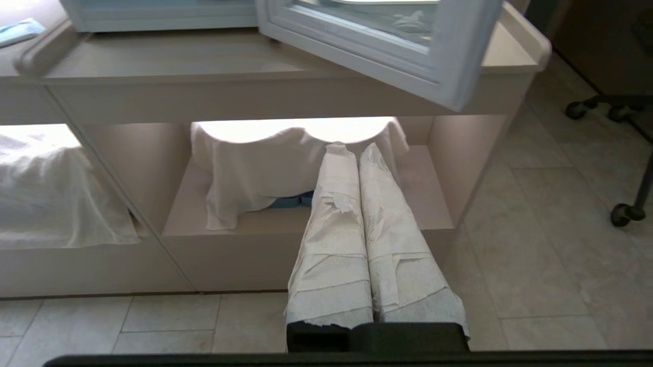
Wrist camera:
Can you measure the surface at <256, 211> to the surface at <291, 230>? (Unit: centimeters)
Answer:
In the real scene, the surface at <256, 211> and the surface at <291, 230> are separated by 11.9 cm, point to point.
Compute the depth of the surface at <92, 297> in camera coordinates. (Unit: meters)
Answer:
Measured from the camera, the surface at <92, 297> is 1.220 m away.
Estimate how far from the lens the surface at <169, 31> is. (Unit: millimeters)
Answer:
Looking through the camera, the surface at <169, 31> is about 638 mm away.
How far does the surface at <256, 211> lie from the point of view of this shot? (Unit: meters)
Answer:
Seen from the camera, the surface at <256, 211> lies at a depth of 0.967 m.
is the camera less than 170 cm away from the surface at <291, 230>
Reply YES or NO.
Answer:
YES.
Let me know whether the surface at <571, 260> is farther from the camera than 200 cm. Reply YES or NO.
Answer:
NO.
